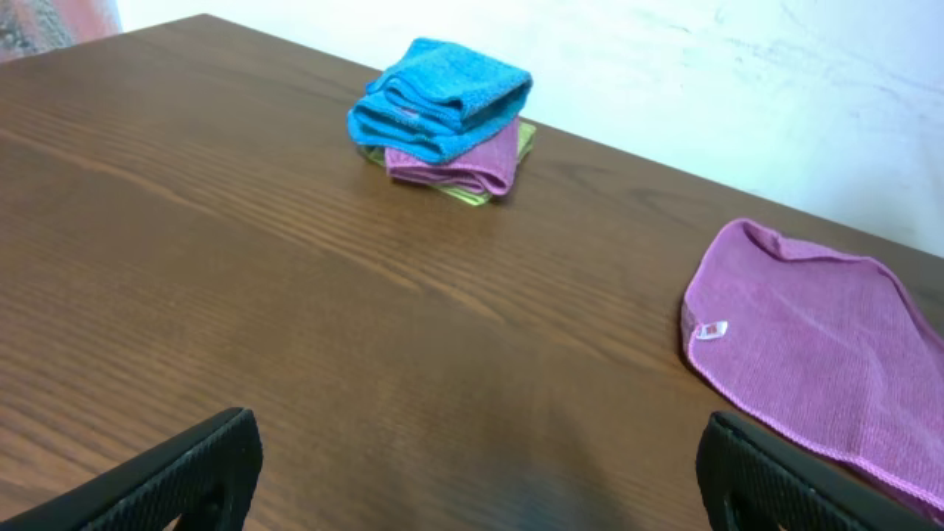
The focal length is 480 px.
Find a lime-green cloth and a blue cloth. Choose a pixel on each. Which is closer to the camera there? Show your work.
Lime-green cloth: pixel (372, 152), depth ≈ 43.0 cm
Blue cloth: pixel (447, 96), depth ≈ 38.3 cm
Compare the depths: 38.3 < 43.0
Closer to the camera: blue cloth
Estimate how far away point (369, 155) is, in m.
0.44
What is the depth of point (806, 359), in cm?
36.6
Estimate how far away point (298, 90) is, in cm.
52.2
